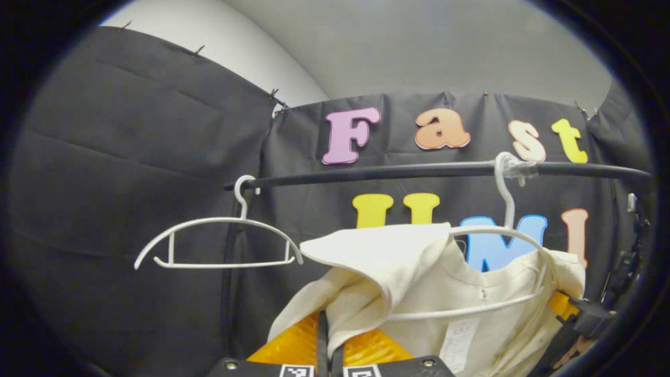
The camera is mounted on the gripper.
Of the two, the spot at pixel (437, 165) and the spot at pixel (375, 190), the farther is the spot at pixel (375, 190).
Measured from the camera, the farther of the spot at pixel (347, 311) and the spot at pixel (450, 336) is the spot at pixel (450, 336).
The spot at pixel (250, 65) has a depth from the camera of 1256 millimetres.
The distance from the camera to the spot at pixel (448, 109) comes out to 833 millimetres.
The Euclidean distance from the spot at pixel (437, 165) to the spot at pixel (316, 333) measures 239 millimetres.
The camera is separated from the spot at pixel (316, 333) by 93 millimetres.
